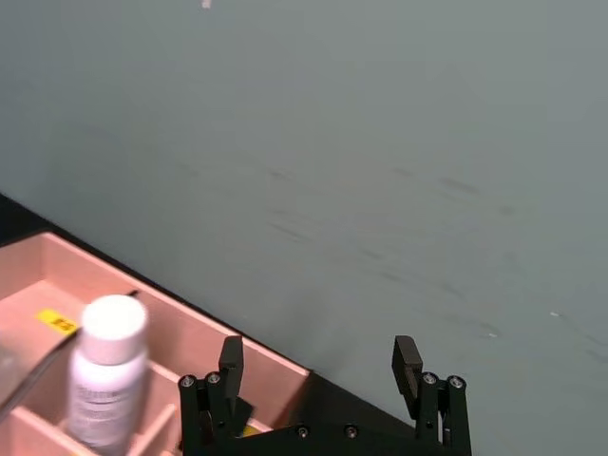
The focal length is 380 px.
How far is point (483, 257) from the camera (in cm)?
37.0
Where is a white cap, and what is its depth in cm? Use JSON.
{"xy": [115, 320], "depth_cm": 21.4}
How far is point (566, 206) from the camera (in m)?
0.33
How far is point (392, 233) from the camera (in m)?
0.40
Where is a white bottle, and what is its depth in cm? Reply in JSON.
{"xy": [108, 363], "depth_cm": 21.5}
